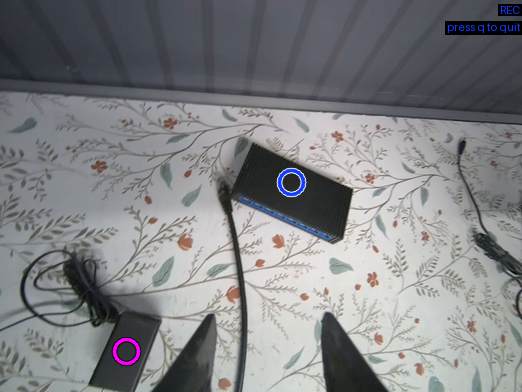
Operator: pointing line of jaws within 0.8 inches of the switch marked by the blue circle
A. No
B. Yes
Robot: A
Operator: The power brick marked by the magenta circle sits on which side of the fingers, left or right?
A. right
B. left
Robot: B
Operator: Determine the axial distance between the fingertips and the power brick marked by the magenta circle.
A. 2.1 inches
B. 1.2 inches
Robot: A
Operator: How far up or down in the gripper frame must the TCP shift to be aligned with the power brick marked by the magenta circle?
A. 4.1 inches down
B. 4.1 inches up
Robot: A
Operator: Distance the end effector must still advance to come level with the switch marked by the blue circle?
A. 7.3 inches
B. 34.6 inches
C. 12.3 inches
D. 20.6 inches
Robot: A
